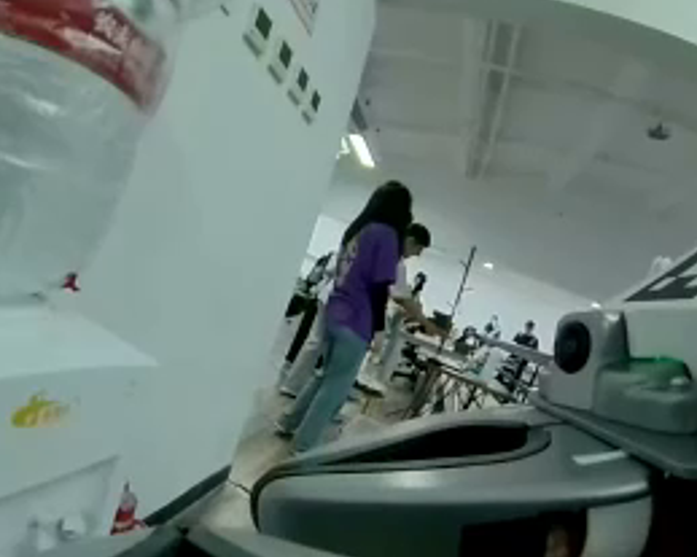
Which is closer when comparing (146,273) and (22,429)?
(22,429)

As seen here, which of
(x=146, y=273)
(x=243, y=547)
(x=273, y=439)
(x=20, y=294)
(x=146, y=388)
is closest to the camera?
(x=243, y=547)

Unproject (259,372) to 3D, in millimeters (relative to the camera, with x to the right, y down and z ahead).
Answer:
(-325, 361, 1525)

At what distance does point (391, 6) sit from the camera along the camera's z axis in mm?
1654

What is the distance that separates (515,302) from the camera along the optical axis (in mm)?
5578

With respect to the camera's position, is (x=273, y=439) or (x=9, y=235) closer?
(x=9, y=235)

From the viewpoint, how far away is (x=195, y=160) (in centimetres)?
75.1

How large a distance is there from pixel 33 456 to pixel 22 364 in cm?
7.5

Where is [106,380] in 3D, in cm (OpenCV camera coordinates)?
(-18.6, 8.0, 27.3)

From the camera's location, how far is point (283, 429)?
2514 millimetres

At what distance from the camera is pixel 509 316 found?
5.558 meters

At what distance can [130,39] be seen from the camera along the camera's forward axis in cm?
24.1

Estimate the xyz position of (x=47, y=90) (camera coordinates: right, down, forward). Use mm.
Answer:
(-170, -126, 195)

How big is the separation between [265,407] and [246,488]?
45.50 inches

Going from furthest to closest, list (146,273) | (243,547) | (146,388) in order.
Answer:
(146,273) → (146,388) → (243,547)

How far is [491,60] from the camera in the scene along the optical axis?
384.1cm

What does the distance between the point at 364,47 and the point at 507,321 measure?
4.649 meters

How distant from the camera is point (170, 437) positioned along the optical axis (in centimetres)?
100.3

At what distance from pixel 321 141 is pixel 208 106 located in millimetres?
687

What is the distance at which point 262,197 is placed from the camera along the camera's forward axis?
1085 millimetres

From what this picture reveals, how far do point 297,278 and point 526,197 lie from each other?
4.950 m

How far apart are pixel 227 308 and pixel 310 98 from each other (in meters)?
0.666

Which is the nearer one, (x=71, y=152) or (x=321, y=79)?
(x=71, y=152)
